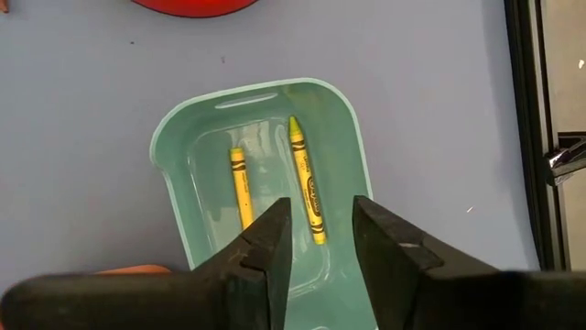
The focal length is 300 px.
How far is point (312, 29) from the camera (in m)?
0.21
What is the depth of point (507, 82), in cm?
25.9
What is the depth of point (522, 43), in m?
0.25
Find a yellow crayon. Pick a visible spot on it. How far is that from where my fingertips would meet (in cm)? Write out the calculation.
Where the fingertips would meet: pixel (321, 217), depth: about 10.9 cm
Yellow crayon: pixel (296, 136), depth: about 19.9 cm
Forward = object depth - fingertip depth = 19.9 - 10.9 = 9.0 cm
Right of the fingertips: about -0.8 cm
Down from the fingertips: about -3.9 cm
Distance = sqrt(forward^2 + right^2 + down^2) = sqrt(9.0^2 + (-0.8)^2 + (-3.9)^2) = 9.8 cm
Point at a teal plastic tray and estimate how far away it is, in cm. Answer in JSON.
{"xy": [236, 117], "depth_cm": 19.1}
